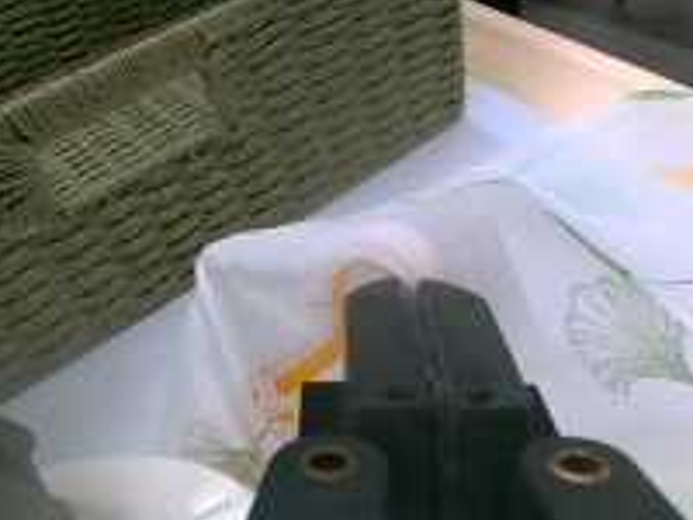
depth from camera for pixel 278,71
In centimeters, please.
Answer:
Maybe 34.9 cm.
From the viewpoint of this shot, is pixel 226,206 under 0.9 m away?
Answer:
yep
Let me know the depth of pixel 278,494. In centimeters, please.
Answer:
Estimated at 6.6 cm.
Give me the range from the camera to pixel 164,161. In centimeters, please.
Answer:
Its depth is about 33.4 cm.
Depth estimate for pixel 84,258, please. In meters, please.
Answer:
Roughly 0.330 m.
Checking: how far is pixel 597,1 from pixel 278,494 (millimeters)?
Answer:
It's about 2040 mm.
